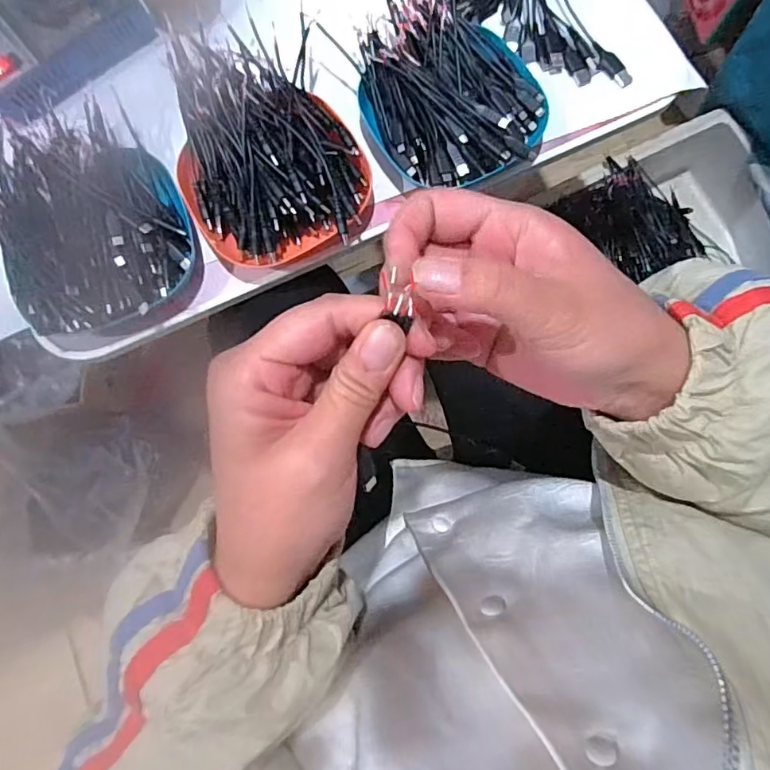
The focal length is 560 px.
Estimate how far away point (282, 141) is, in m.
0.415
